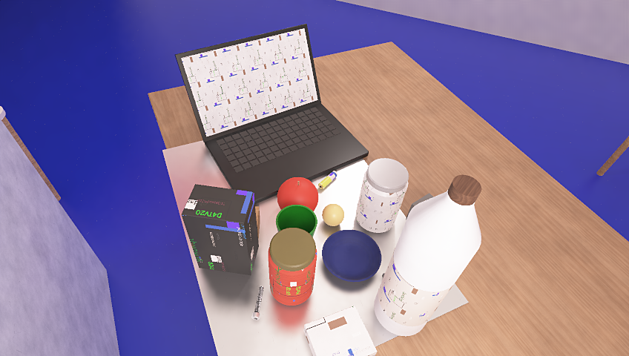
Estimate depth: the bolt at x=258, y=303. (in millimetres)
~613mm
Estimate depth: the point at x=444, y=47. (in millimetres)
~2650mm
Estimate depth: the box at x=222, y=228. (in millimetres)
~559mm
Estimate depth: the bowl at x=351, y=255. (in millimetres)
~689mm
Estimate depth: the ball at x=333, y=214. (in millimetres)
~704mm
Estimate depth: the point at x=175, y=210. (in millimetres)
~1593mm
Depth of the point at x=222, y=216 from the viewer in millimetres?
~547mm
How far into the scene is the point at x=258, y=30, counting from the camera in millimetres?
~2654mm
